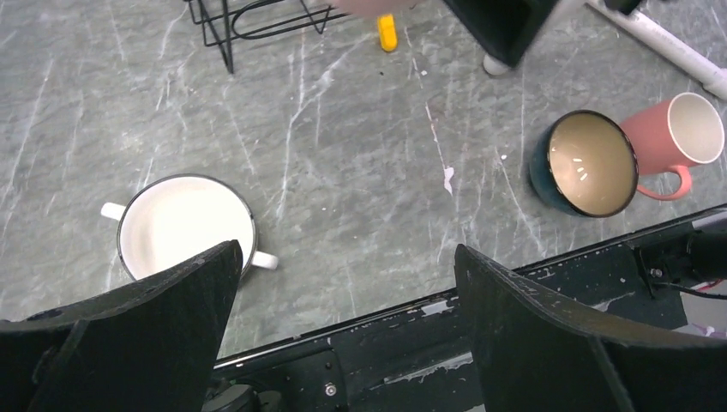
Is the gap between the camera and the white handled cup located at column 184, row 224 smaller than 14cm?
No
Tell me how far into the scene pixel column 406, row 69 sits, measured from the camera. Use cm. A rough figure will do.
44
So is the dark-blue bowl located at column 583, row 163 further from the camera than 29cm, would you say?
Yes
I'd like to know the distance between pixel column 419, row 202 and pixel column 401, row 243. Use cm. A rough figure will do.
5
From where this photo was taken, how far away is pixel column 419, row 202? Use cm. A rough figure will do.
42
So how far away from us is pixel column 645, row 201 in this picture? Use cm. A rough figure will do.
50
